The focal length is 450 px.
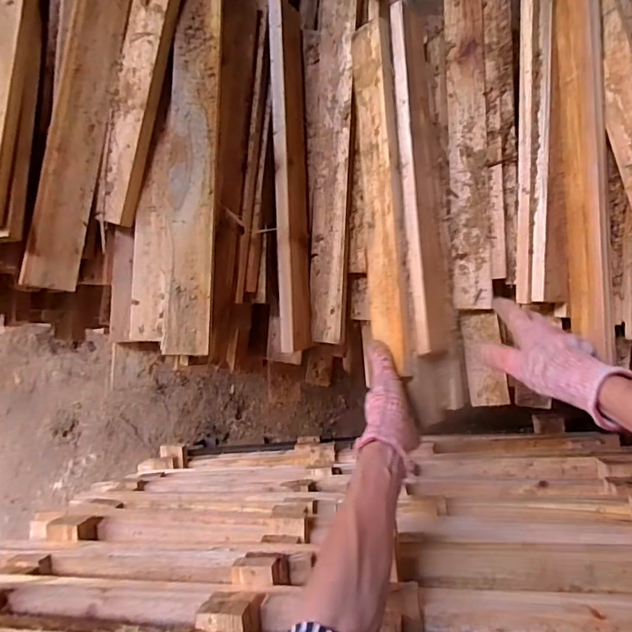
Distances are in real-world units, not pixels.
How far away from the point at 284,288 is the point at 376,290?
129mm

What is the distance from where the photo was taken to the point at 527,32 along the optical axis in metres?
0.563

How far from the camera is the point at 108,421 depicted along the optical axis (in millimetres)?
1300

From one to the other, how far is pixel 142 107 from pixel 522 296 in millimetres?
529

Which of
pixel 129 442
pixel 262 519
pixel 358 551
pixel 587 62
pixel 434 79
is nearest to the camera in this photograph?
pixel 358 551

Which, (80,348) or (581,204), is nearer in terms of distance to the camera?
(581,204)

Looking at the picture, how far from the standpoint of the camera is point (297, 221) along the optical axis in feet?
2.082

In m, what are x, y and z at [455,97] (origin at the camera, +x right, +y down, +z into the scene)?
(0.200, -0.312, 0.600)

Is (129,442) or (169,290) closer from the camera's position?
(169,290)

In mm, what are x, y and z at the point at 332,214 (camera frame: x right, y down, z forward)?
(29, -148, 639)

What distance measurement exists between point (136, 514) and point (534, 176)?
0.806 m

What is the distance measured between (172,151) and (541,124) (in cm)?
47.3

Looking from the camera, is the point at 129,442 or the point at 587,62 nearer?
the point at 587,62

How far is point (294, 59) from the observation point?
612mm

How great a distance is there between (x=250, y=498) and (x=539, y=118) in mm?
738

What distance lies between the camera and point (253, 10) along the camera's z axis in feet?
1.957

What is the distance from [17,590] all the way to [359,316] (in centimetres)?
55.5

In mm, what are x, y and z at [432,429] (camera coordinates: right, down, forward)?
(261, 244, 967)

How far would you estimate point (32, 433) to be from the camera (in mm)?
1363

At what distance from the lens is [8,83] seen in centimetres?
50.9

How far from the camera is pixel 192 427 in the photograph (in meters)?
1.252

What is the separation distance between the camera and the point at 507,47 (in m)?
0.580

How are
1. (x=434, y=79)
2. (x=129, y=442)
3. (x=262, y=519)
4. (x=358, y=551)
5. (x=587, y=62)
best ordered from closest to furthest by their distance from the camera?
(x=358, y=551) → (x=587, y=62) → (x=434, y=79) → (x=262, y=519) → (x=129, y=442)
